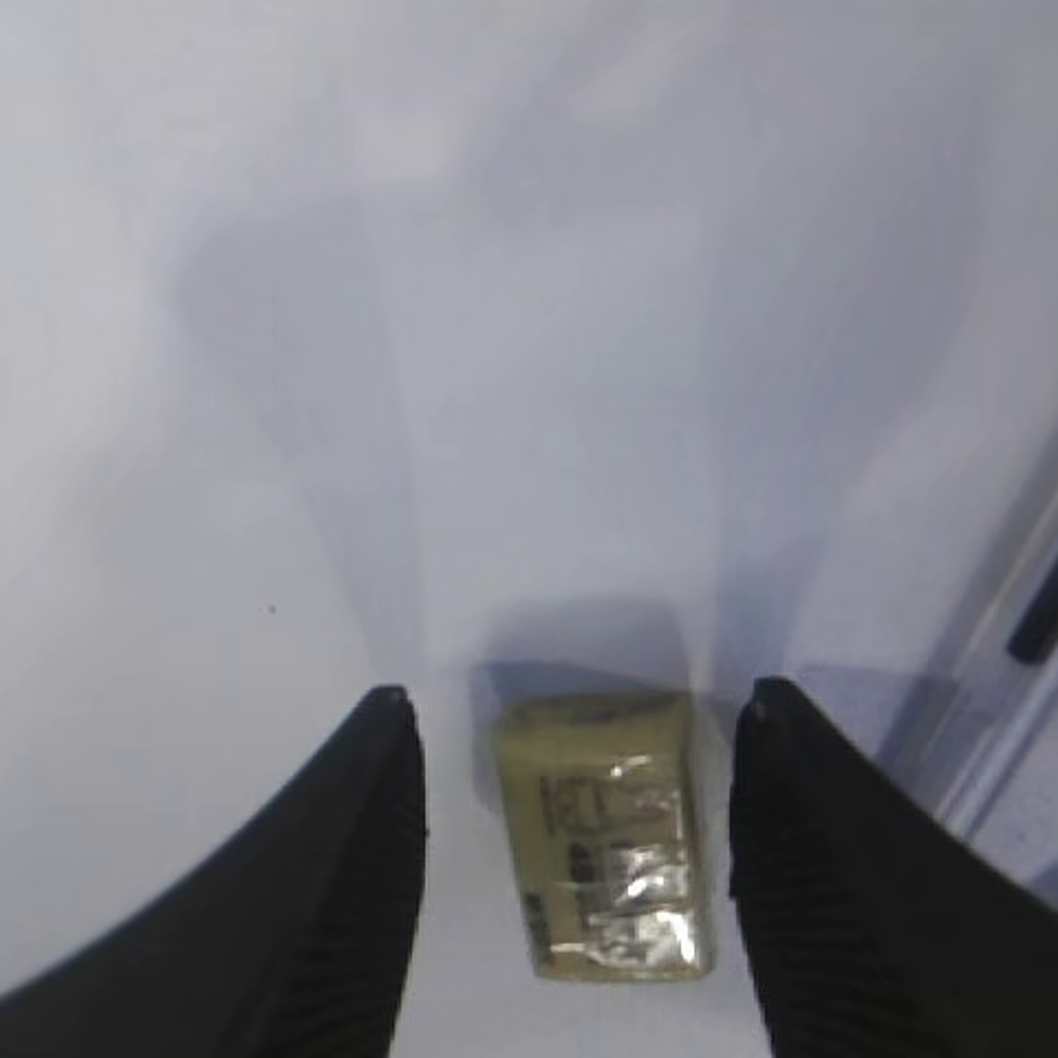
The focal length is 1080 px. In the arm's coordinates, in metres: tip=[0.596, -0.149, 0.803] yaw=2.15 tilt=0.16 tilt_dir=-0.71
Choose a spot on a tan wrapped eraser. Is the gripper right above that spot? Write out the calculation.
Tan wrapped eraser: pixel (607, 832)
Where the gripper would land: (574, 689)
Gap right in the picture ≈ 0.005 m
Gap up in the picture ≈ -0.013 m
Picture right, in the arm's axes = (cos(yaw), sin(yaw)) = (cos(2.15), sin(2.15)) = (-0.547, 0.837)
Picture up, in the arm's axes = (-sin(yaw), cos(yaw)) = (-0.837, -0.547)
Move = gap right × picture right + gap up × picture up = 0.005 × (-0.547, 0.837) + (-0.013) × (-0.837, -0.547) = (0.008, 0.011) m
Target = tip + move = (0.596, -0.149) + (0.008, 0.011) = (0.604, -0.138) m
Length of the move = √(0.008² + 0.011²) = 0.014 m
Lined up (within 0.02 m)? 0.014 < 0.02, so yes
